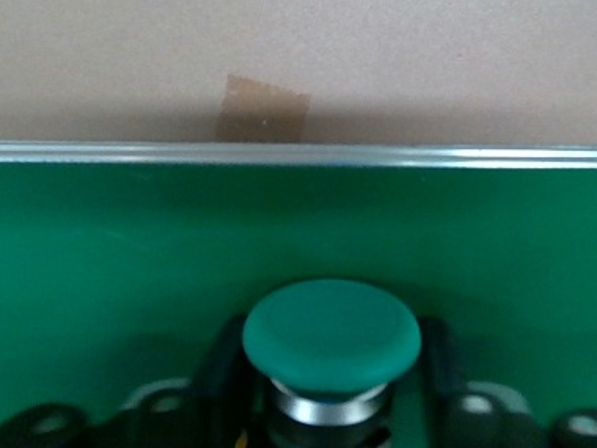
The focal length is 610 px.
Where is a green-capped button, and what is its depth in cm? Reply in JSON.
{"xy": [324, 335], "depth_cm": 13.0}
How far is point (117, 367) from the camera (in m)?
0.154
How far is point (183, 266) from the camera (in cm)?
15.0
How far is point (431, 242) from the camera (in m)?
0.151
